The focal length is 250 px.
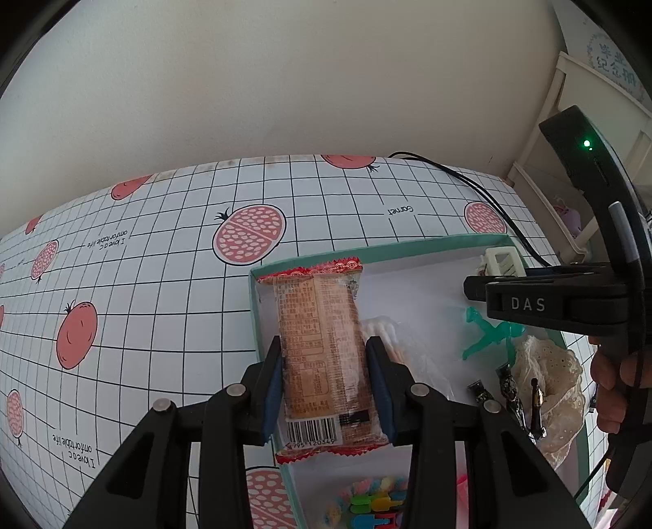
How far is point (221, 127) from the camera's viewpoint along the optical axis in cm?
28.8

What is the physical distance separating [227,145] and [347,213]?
231mm

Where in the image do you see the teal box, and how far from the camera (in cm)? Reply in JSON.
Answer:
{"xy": [407, 246], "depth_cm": 17.8}

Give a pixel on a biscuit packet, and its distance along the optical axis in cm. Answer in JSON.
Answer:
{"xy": [322, 349], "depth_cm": 10.4}

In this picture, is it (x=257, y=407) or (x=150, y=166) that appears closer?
(x=257, y=407)

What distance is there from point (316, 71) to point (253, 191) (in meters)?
0.190

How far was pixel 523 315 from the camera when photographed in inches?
3.77

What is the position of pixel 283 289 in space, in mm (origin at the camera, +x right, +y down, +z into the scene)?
(-20, 4, 119)

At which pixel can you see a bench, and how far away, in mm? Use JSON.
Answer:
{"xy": [143, 285], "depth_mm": 174}

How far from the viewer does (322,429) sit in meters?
0.089

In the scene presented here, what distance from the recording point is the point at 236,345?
15.8 cm

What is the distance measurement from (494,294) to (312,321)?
0.331 feet

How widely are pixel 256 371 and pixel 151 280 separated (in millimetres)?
157

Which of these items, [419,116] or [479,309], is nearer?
[479,309]

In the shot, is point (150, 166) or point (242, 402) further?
point (150, 166)

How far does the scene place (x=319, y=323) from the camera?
11.0cm

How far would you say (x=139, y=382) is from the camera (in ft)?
0.438

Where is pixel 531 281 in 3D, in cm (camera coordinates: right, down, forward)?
(10.0, 0.1, 9.1)

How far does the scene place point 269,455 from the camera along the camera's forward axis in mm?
122

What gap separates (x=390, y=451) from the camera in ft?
0.400
